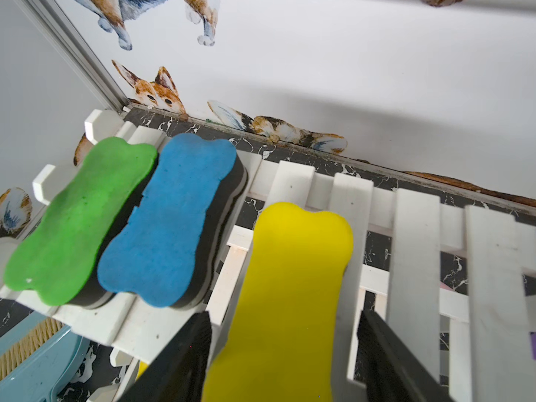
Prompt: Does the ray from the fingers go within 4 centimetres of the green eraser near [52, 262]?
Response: nope

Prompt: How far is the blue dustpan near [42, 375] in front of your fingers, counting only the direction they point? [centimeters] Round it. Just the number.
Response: 12

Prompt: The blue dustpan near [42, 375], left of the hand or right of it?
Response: left

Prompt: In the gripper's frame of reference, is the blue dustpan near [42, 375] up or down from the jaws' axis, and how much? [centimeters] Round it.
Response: 26 down

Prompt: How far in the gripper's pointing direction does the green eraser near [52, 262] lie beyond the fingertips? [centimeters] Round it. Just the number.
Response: 1

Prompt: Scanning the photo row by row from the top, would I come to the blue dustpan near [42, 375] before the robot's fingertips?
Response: nope

